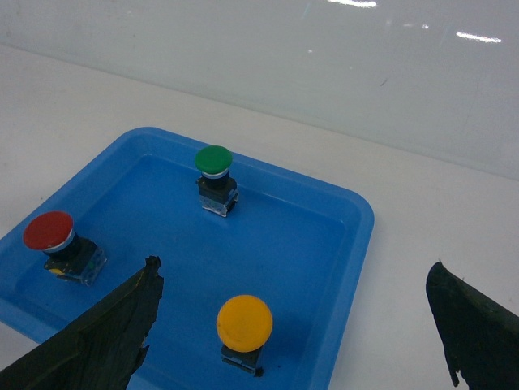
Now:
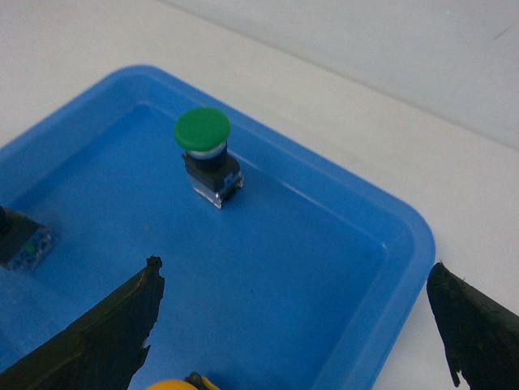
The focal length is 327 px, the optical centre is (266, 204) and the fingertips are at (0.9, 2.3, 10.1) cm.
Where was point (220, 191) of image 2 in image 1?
[226, 203]
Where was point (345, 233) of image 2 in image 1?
[314, 219]
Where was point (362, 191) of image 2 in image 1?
[321, 187]
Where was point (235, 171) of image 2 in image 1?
[234, 188]
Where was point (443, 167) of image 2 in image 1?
[369, 169]
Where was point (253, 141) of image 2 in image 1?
[239, 168]
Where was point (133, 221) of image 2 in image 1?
[162, 235]
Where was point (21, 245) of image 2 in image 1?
[87, 262]
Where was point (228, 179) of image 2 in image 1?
[230, 194]
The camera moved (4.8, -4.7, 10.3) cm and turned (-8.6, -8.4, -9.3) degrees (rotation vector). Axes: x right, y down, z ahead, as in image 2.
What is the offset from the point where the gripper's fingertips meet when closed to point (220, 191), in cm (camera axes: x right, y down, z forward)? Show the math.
Match in image 1: (226, 203)
Lens distortion: small
Corrected for the turn = (226, 203) rotated by (8.6, 8.4, 9.3) degrees = (279, 151)
Parallax in x = 279 - 220 = 59 px
Pixels from centre = 279 - 266 = 13 px
Depth = (focal length * move right - pixels from centre * move ahead) / parallax = (327 * 4.8 - 13 * 10.3) / 59 = (1569.6 - 133.9) / 59 = 1435.7 / 59 = 24.3 cm
Right of the camera = (x - centre x) * depth / focal length = (220 - 266) * 24.3 / 327 = -3.4 cm
Down from the camera = (y - centre y) * depth / focal length = (191 - 204) * 24.3 / 327 = -1.0 cm
Offset = (right, down, depth) - fingertips = (-3.4, -1.0, 24.3) - (0.9, 2.3, 10.1) = (-4.3, -3.3, 14.2) cm
If I closed now, would that point be between the fingertips? no
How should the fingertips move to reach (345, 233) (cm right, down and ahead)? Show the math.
Match in image 1: (314, 219)
Lens distortion: small
Corrected for the turn = (314, 219) rotated by (8.6, 8.4, 9.3) degrees = (365, 181)
Parallax in y = 181 - 233 = -52 px
Pixels from centre = 181 - 204 = -23 px
Depth = (focal length * move down - pixels from centre * move ahead) / parallax = (327 * (-4.7) - (-23) * 10.3) / (-52) = (-1536.9 - (-236.9)) / (-52) = -1300 / (-52) = 25.0 cm
Right of the camera = (x - centre x) * depth / focal length = (345 - 266) * 25.0 / 327 = 6.0 cm
Down from the camera = (y - centre y) * depth / focal length = (233 - 204) * 25.0 / 327 = 2.2 cm
Offset = (right, down, depth) - fingertips = (6.0, 2.2, 25.0) - (0.9, 2.3, 10.1) = (5.1, -0.1, 14.9) cm
If I closed now, would that point be between the fingertips? no
